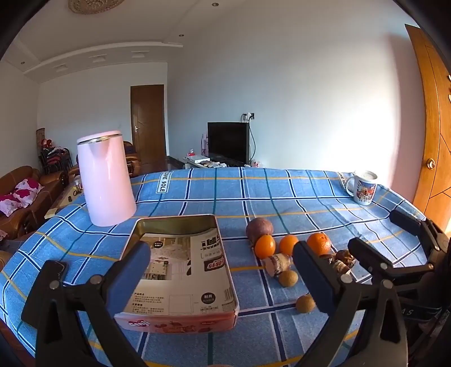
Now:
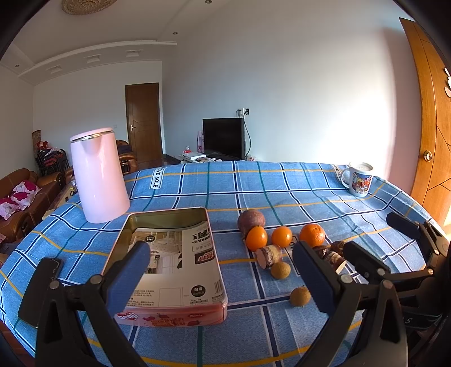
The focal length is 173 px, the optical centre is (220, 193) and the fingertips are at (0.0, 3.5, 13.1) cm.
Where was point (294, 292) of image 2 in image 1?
[300, 300]
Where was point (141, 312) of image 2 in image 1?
[153, 319]
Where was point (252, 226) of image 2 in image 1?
[261, 234]
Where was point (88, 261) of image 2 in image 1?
[94, 265]
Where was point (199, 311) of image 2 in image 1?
[211, 318]
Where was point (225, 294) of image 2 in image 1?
[237, 302]
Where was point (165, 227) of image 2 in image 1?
[173, 233]
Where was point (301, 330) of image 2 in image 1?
[307, 336]
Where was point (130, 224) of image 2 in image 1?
[137, 229]
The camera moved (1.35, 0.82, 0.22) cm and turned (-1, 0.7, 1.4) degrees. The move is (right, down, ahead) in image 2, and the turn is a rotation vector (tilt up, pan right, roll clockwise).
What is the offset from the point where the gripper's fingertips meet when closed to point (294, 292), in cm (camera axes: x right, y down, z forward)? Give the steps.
Same point in image 1: (300, 300)
Lens distortion: too large to triangulate
Depth by eye ≈ 16.9 cm
Right of the camera ≈ 8.9 cm
Down from the camera ≈ 12.0 cm
Offset = (right, down, depth) − fingertips = (8.9, 12.0, 16.9) − (0.0, 3.5, 13.1) = (8.9, 8.5, 3.8) cm
Would closing now pinch that exact spot? no
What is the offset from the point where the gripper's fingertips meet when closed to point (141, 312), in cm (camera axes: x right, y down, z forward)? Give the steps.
Same point in image 1: (153, 319)
Lens distortion: too large to triangulate
Depth by eye ≈ 12.9 cm
Right of the camera ≈ -7.9 cm
Down from the camera ≈ 11.9 cm
Offset = (right, down, depth) − fingertips = (-7.9, 11.9, 12.9) − (0.0, 3.5, 13.1) = (-7.9, 8.4, -0.2) cm
Would closing now pinch that exact spot? no
